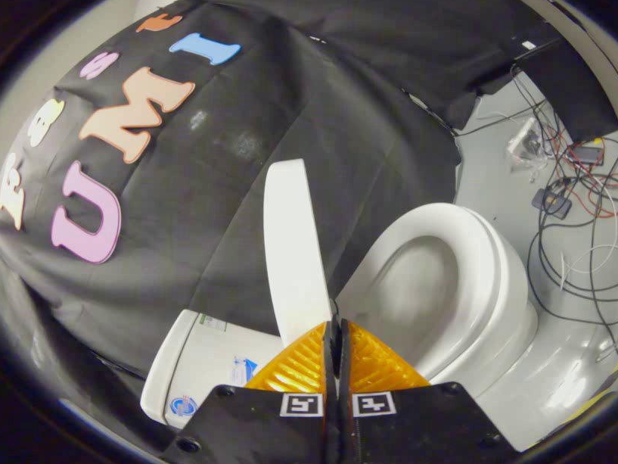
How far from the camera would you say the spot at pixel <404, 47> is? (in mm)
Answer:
706 millimeters
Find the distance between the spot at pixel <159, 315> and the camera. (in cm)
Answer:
60.6 centimeters
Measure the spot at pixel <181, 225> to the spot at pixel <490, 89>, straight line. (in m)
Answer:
1.383 meters
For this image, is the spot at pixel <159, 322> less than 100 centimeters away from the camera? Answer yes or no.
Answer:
yes
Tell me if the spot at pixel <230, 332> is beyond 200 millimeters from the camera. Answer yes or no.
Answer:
yes
